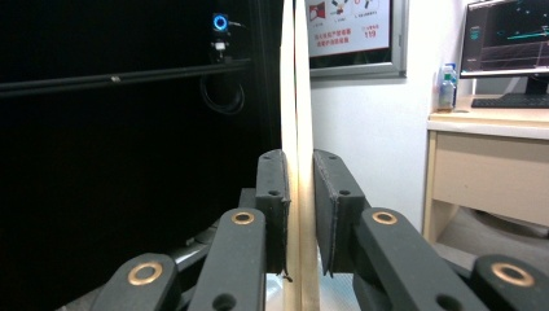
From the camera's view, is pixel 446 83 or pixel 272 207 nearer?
pixel 272 207

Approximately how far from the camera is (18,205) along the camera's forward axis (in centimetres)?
95.9

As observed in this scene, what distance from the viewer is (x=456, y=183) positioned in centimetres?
127.3

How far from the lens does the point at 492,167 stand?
3.773ft

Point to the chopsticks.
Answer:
(294, 97)

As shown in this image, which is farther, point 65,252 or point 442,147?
point 442,147

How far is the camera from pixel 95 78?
1.004 metres

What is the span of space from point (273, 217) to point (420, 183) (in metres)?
1.477

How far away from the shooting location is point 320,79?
1.584m

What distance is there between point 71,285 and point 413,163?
157.9 cm

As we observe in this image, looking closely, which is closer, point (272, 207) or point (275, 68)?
point (272, 207)

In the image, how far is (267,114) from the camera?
149.1cm

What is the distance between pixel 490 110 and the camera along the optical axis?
1212mm

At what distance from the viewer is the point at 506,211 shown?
45.90 inches

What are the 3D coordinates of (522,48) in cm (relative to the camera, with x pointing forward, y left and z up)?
(126.1, -112.1, 48.1)

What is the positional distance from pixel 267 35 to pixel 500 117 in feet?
3.497

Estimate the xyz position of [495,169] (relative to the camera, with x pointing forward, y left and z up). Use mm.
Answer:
(1147, -911, -57)
